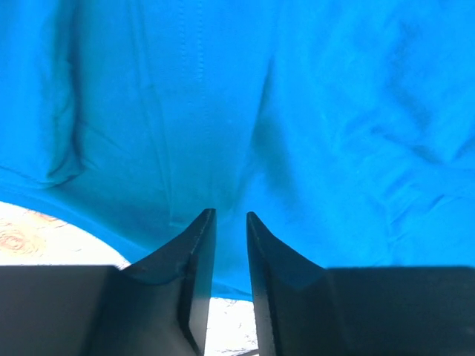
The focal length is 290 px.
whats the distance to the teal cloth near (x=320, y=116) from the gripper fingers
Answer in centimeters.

6.9 cm.

